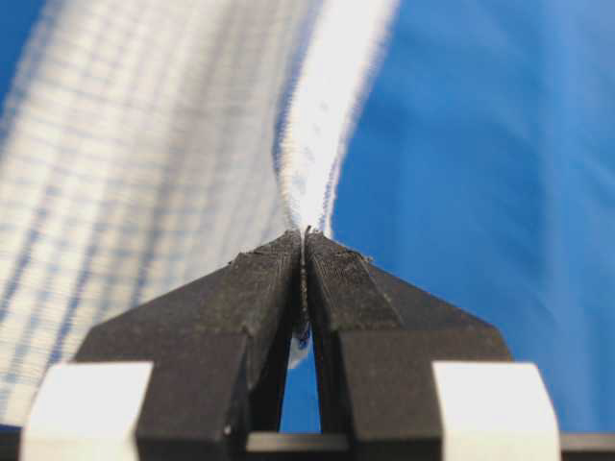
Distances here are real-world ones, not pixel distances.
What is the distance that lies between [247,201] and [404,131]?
90 mm

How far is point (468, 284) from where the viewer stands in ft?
0.903

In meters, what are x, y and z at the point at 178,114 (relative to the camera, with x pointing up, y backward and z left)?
(0.058, -0.319, 0.062)

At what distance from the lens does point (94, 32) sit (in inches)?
13.46

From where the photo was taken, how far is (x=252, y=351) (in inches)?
3.62

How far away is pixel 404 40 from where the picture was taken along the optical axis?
0.349m

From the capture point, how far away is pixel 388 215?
291 millimetres

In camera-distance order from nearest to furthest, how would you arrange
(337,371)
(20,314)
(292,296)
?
(337,371) < (292,296) < (20,314)

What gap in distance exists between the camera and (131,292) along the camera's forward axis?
0.905 feet

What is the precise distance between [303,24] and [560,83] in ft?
0.484

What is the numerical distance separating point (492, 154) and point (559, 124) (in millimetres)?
44

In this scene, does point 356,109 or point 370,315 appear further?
point 356,109

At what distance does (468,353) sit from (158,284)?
8.42 inches

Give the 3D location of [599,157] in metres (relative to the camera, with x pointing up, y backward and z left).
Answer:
(0.035, -0.313, -0.156)

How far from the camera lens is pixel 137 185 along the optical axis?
0.298 metres

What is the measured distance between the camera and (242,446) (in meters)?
0.081

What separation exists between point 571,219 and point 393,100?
108mm

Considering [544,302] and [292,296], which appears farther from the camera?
[544,302]

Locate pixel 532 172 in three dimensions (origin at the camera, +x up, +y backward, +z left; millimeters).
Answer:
(27, -306, -119)

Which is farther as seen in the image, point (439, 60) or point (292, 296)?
point (439, 60)

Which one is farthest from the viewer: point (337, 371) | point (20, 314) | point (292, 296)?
point (20, 314)

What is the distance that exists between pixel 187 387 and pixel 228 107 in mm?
260

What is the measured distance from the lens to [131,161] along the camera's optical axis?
0.304 metres
